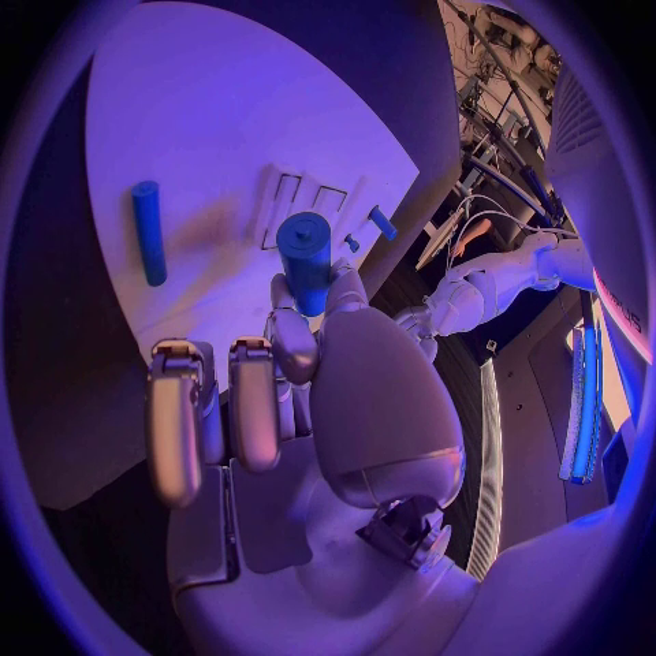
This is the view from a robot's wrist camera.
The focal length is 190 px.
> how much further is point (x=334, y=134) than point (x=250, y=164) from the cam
2.3 centimetres.
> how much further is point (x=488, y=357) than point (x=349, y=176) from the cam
204.2 centimetres.
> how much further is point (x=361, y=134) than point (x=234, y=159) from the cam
4.9 centimetres.
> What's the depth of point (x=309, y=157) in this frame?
12.4 centimetres.
